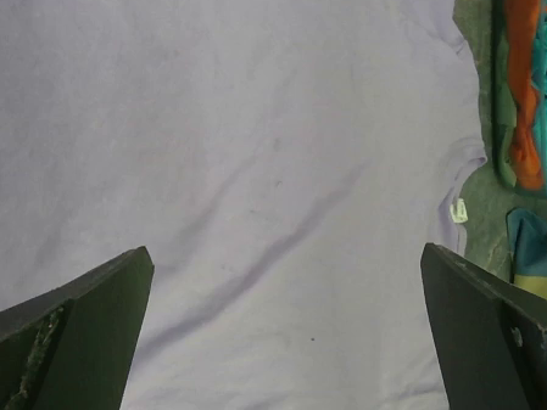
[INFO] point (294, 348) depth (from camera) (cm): 39.4
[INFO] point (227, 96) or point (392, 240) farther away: point (392, 240)
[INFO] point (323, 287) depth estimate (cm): 41.6
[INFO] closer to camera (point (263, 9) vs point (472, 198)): point (263, 9)
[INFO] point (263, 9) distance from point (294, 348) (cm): 27.1
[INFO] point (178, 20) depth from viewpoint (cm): 31.4
